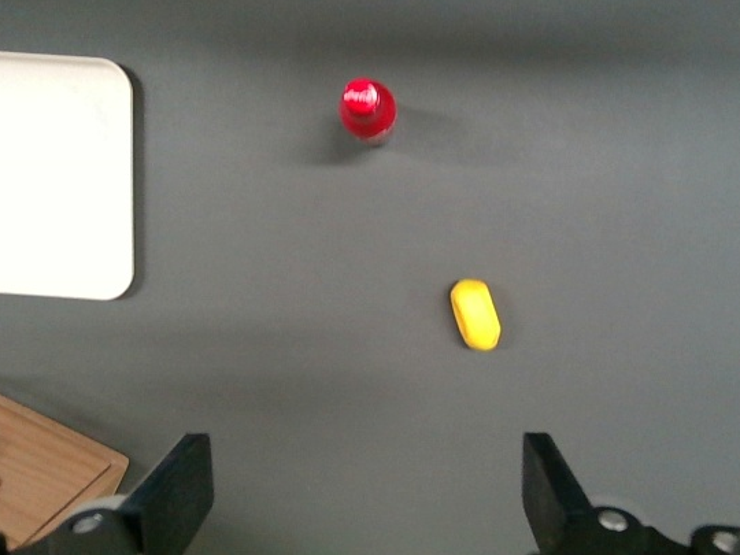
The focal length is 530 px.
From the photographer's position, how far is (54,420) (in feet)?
2.17

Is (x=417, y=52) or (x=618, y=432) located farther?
(x=618, y=432)

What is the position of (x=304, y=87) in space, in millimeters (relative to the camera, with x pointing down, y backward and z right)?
(-210, -579, -71)

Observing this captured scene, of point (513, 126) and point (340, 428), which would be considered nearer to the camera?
point (513, 126)

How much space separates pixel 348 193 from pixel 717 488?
1.905ft

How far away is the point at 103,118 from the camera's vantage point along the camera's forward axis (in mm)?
594

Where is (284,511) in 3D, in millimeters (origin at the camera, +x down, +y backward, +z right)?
(292, -669, -106)

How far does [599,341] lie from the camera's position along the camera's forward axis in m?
0.61

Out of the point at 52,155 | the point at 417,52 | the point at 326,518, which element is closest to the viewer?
the point at 417,52

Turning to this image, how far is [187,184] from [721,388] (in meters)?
0.68

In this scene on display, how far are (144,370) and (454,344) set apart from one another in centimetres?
37.1

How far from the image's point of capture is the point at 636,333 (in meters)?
0.61

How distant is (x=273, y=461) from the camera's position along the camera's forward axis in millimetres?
658

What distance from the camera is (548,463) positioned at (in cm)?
11.9

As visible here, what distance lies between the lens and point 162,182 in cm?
60.5

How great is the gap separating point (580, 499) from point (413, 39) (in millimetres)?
551

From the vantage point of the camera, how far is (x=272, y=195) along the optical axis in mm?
601
